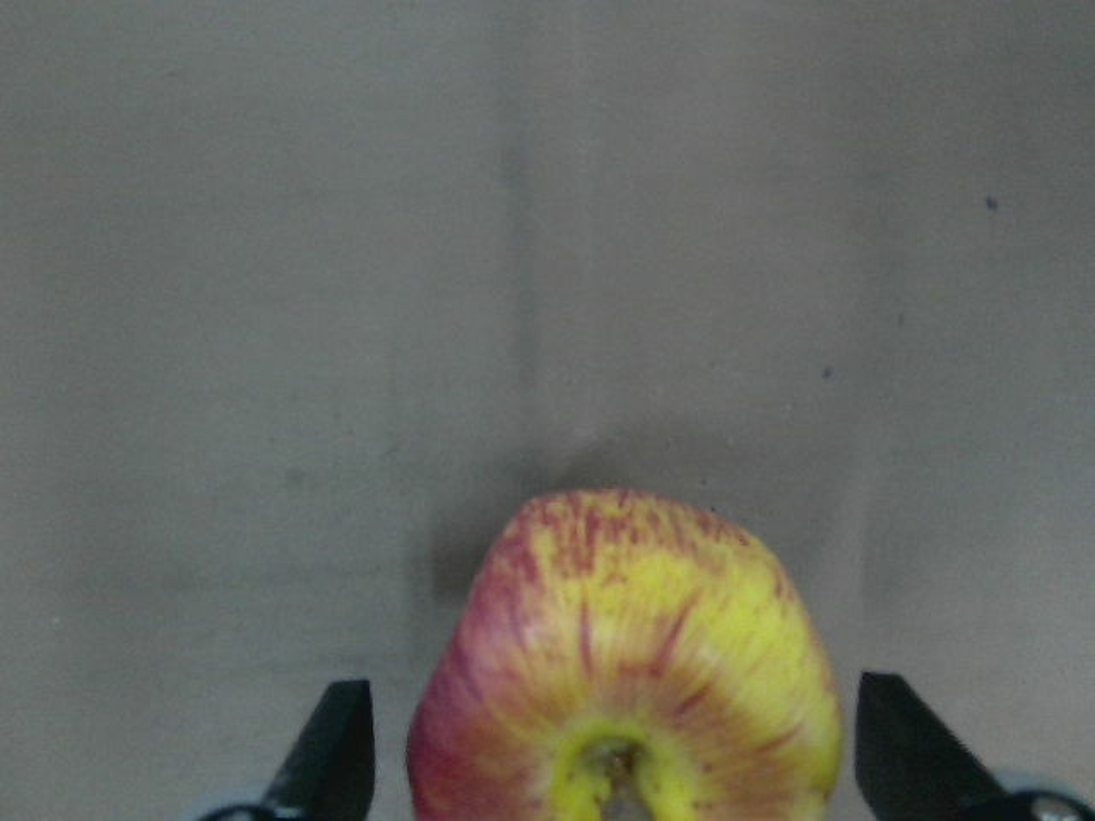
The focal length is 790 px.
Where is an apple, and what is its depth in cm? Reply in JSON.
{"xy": [633, 671], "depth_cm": 10.4}
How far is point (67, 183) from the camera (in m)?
0.160
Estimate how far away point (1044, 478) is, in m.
0.164
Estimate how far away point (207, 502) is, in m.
0.165
